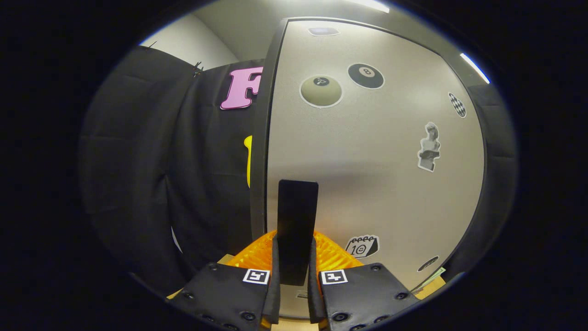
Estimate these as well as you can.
> How much distance separates the camera from the point at x=359, y=243 in cm? No need to be exact.
12
> How much distance separates the camera from the point at x=185, y=191 in cm? No need to be exact.
57
> How much distance separates the camera from the point at x=255, y=176 in cm? No need to be exact.
13
> How much distance separates the camera from the point at x=206, y=112 in cm? No need to be exact.
56
> How much distance separates the camera from the point at x=189, y=127 in cm? No need to be exact.
56
> How much distance separates the camera from the point at x=236, y=143 in cm? No need to be exact.
57
> What's the distance to the point at x=254, y=211 from the camera position in cm? No need to be exact.
13
> what is distance between the point at x=185, y=191 and the point at x=206, y=112
I need it in cm. No need to be exact.
44
